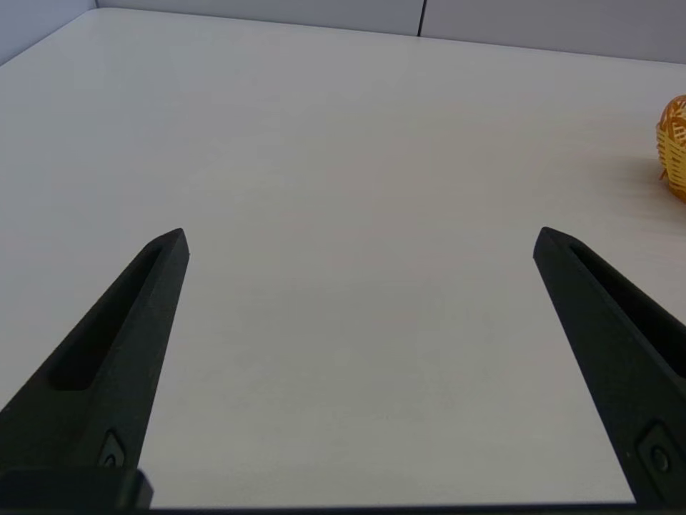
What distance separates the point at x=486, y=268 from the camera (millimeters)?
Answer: about 272 mm
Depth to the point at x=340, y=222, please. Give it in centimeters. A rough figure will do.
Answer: about 29 cm
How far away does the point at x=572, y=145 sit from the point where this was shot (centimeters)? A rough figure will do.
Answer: about 40 cm
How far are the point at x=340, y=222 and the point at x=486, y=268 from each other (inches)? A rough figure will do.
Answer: about 4 in
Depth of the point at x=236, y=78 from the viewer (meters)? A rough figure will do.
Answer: about 0.45 m
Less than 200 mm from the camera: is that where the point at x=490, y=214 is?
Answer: no
